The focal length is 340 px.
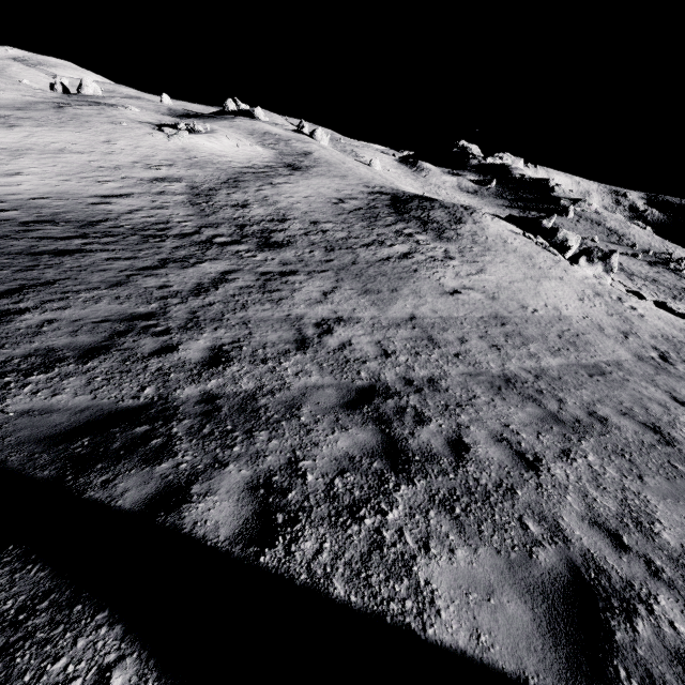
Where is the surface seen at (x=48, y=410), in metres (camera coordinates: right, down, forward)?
(-4.16, 0.96, 4.85)

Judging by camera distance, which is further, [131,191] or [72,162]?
[72,162]

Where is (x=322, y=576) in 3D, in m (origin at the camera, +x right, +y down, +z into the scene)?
(-0.17, 2.06, 3.02)

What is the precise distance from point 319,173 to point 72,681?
4268 centimetres

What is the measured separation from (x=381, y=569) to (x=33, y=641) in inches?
101

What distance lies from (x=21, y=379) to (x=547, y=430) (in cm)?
903

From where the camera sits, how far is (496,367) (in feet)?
30.6

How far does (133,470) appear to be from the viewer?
3.87 m

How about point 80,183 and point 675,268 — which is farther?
point 675,268

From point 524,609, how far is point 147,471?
13.3 feet

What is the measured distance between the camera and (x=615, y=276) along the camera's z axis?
4850 cm

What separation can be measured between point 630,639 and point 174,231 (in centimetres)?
1899

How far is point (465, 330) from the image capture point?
38.0 ft

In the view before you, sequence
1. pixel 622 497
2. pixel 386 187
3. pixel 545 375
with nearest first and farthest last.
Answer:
1. pixel 622 497
2. pixel 545 375
3. pixel 386 187

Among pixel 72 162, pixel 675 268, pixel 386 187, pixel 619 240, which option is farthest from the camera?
pixel 619 240

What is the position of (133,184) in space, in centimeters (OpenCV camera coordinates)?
(-1398, -1054, 2288)

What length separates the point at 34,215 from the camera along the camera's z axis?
15.1 m

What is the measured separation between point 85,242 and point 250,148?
34.2 m

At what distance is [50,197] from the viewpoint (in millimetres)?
17953

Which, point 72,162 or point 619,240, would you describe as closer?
point 72,162

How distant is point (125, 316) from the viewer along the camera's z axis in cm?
815

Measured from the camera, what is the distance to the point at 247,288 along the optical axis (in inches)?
450

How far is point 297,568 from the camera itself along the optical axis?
9.96ft
